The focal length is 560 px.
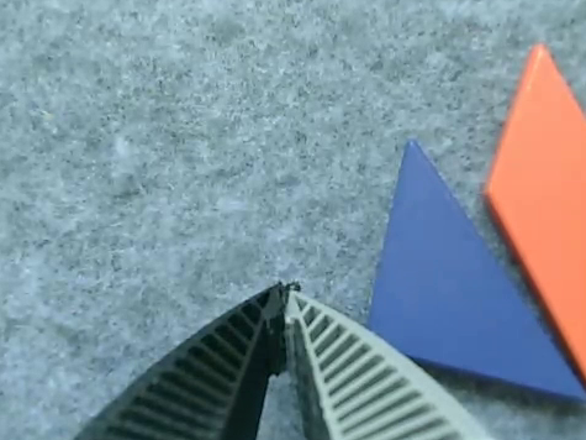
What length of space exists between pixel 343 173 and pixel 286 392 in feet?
0.173

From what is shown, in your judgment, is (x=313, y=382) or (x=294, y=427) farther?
(x=294, y=427)

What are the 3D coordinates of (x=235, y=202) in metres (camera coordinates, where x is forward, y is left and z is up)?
(0.135, 0.014, 0.004)

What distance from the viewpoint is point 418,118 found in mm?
129

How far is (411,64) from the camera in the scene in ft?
0.425

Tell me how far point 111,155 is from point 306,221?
0.052 meters

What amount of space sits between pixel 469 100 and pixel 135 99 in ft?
0.265

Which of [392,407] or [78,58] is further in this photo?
[78,58]

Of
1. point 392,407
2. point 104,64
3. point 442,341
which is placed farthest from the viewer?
point 104,64

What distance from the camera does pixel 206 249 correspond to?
0.135 metres

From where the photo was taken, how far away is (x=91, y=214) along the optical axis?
0.140 metres

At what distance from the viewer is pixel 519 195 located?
0.115 meters

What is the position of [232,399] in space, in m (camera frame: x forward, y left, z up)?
(0.093, 0.010, -0.030)

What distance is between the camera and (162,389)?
9.4 centimetres

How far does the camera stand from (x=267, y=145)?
13.4cm

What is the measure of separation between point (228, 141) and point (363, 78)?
3.6 centimetres

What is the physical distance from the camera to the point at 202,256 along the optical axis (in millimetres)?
135
